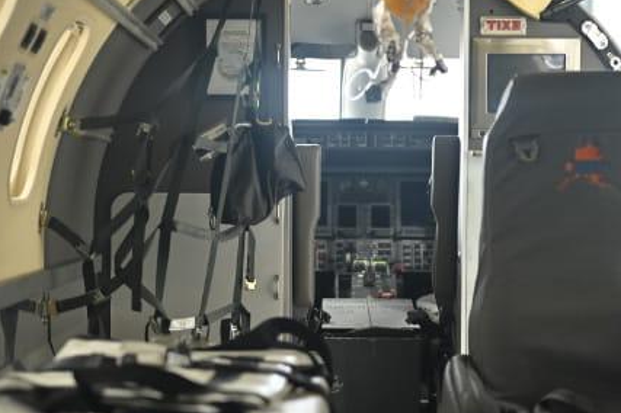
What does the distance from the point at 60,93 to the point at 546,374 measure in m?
3.61

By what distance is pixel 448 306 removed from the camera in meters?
6.34

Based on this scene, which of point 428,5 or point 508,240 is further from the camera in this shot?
point 428,5

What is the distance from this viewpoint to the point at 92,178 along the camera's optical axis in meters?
6.98

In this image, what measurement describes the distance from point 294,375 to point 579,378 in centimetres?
140

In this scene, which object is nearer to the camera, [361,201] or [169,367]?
[169,367]

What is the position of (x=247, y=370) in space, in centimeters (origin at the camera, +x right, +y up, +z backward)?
(-17, -44, -249)

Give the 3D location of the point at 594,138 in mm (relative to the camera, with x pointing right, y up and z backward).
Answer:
(1042, 248, -3450)

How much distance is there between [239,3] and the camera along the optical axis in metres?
7.07

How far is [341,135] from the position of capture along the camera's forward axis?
26.3 feet

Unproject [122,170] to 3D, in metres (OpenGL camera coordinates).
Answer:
(-1.38, 0.26, -7.05)

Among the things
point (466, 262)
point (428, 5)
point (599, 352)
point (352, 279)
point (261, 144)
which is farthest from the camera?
point (352, 279)

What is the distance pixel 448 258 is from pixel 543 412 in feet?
10.2

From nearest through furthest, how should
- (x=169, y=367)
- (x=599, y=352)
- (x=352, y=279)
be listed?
(x=169, y=367)
(x=599, y=352)
(x=352, y=279)

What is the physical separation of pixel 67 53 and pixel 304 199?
6.10ft

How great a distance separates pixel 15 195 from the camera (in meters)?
5.70

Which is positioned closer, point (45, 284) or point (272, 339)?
point (272, 339)

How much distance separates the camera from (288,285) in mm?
6779

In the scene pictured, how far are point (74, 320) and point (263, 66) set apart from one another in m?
2.27

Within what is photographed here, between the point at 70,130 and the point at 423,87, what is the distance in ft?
16.1

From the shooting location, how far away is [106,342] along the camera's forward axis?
9.54 feet

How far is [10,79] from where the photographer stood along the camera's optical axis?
4.78 m

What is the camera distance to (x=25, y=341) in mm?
5682
